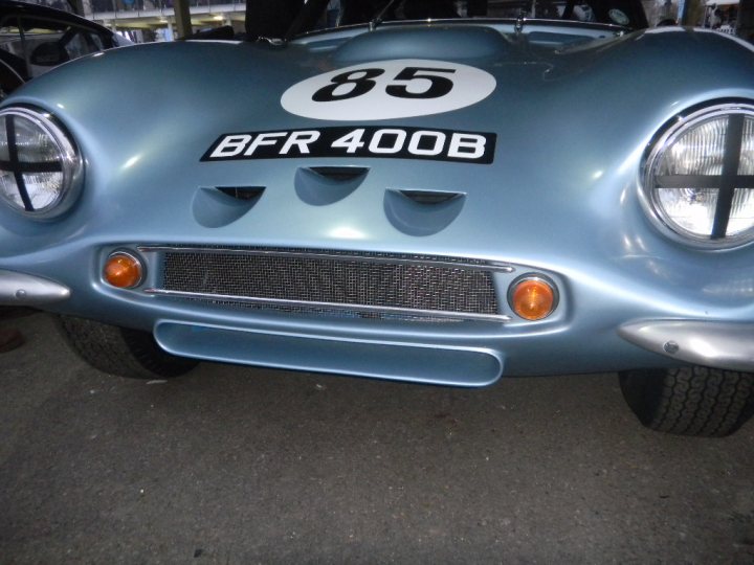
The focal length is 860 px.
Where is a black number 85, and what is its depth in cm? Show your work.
Position in the image: (394, 90)
Opposite edges: (312, 95), (451, 81)
Span in pixels = √((451 − 312)² + (95 − 81)²) = 140 px
Physical span ≈ 25.9 cm
Depth = focal length × physical span ÷ span in pixels = 860 × 25.9 ÷ 140 = 159.1 cm
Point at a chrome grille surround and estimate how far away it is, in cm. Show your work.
Position in the image: (331, 280)
Opposite edges: (139, 249), (494, 293)
Span in pixels = √((494 − 139)² + (293 − 249)²) = 358 px
Physical span ≈ 58.2 cm
Depth = focal length × physical span ÷ span in pixels = 860 × 58.2 ÷ 358 = 139.8 cm
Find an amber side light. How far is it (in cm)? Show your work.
Position in the image: (533, 298)
Opposite edges: (509, 296), (556, 300)
Span in pixels = √((556 − 509)² + (300 − 296)²) = 47 px
Physical span ≈ 7.3 cm
Depth = focal length × physical span ÷ span in pixels = 860 × 7.3 ÷ 47 = 133.6 cm
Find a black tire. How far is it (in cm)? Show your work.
Position in the image: (122, 349)
Opposite edges: (58, 324), (187, 371)
Span in pixels = √((187 − 58)² + (371 − 324)²) = 137 px
Physical span ≈ 27.8 cm
Depth = focal length × physical span ÷ span in pixels = 860 × 27.8 ÷ 137 = 174.5 cm
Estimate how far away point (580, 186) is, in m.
1.314
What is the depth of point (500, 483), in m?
1.528
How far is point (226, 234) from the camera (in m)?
1.372
